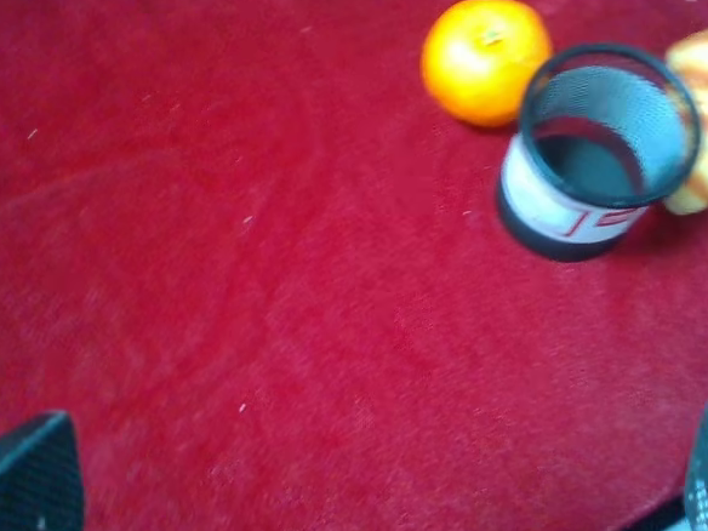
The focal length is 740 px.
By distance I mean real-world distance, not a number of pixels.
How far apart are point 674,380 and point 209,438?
10.25 inches

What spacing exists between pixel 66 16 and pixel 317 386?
0.295m

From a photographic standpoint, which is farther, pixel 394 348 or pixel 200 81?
pixel 200 81

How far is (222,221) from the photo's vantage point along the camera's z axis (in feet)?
1.463

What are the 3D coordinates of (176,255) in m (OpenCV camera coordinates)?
(-0.106, -0.006, 0.440)

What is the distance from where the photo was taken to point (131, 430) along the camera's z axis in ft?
1.344

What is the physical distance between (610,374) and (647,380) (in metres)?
0.021

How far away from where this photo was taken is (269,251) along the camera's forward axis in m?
0.440

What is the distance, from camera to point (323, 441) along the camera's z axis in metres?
0.406

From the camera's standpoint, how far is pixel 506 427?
40.7cm

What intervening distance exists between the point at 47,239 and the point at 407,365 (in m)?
0.227

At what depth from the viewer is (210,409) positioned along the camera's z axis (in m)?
0.412

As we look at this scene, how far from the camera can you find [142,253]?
44.0 cm

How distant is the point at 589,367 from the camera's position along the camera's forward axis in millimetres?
416

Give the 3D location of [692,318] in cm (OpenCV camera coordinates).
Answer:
(19.3, 3.0, 42.4)

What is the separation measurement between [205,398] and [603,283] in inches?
9.35

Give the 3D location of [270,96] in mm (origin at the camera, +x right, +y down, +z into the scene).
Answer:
(-53, -107, 470)

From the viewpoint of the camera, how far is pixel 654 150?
0.411 m

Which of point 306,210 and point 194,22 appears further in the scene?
point 194,22

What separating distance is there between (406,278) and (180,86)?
191 millimetres

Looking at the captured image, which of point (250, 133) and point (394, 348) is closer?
point (394, 348)
